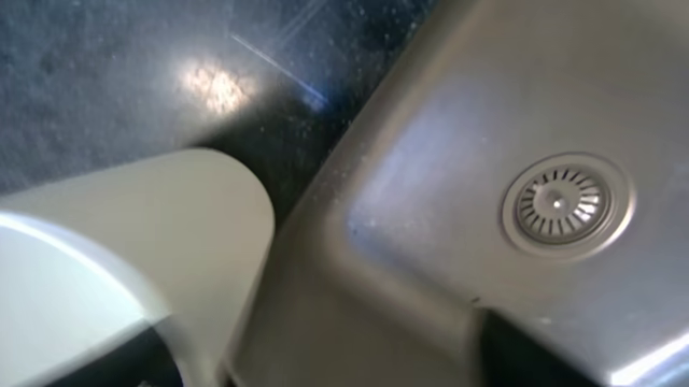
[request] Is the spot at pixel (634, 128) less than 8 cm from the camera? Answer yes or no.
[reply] no
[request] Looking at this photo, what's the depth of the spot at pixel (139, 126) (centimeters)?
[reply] About 14.6 cm from the camera.
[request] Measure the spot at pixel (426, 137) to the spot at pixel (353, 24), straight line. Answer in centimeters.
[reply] Around 4.8 cm.
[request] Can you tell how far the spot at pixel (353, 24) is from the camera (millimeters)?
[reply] 121 mm, roughly.
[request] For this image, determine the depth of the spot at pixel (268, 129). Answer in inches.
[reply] Approximately 5.5 in.
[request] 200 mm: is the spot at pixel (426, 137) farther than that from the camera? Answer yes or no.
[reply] no
